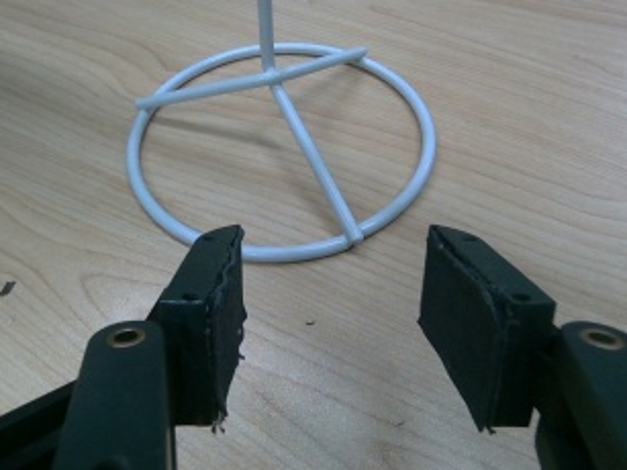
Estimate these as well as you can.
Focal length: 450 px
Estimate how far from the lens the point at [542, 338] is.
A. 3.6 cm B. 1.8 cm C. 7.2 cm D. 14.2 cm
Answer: C. 7.2 cm
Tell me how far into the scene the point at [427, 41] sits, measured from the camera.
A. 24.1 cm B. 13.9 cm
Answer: A. 24.1 cm
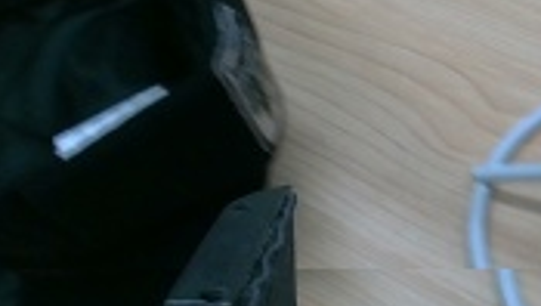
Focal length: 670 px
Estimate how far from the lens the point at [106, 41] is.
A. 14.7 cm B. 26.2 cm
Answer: B. 26.2 cm
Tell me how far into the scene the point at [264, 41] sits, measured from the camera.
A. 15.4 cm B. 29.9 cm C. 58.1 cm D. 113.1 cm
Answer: B. 29.9 cm
